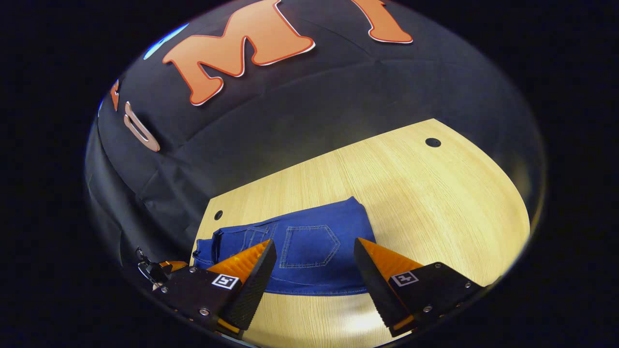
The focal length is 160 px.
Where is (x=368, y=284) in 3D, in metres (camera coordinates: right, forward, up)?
(0.045, 0.087, -0.095)

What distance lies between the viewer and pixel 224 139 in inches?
16.66

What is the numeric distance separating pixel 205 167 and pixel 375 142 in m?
0.636

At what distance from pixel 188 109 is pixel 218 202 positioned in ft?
1.589

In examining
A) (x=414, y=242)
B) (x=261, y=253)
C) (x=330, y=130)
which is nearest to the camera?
(x=261, y=253)

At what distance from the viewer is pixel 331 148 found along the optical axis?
0.529m

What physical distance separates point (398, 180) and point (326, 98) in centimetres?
31.1

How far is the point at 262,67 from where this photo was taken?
0.268m

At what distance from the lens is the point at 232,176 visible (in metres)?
0.566

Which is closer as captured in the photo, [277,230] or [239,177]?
[277,230]

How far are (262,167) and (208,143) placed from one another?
225 mm

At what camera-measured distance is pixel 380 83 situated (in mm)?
335

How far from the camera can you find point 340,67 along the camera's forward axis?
29.5 centimetres

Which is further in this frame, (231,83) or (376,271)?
(231,83)

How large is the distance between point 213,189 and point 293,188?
408 millimetres

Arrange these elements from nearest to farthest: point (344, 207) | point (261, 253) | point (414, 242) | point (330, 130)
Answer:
1. point (261, 253)
2. point (414, 242)
3. point (344, 207)
4. point (330, 130)

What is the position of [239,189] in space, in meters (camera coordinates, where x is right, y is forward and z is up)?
(-0.309, 0.619, -0.056)

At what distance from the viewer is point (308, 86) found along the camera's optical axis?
13.22 inches

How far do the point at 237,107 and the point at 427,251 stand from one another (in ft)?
1.908

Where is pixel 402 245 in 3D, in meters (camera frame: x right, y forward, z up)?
(0.177, 0.233, -0.148)

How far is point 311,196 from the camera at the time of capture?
432 mm

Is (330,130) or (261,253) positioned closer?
(261,253)

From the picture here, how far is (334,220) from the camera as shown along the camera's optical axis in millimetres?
315
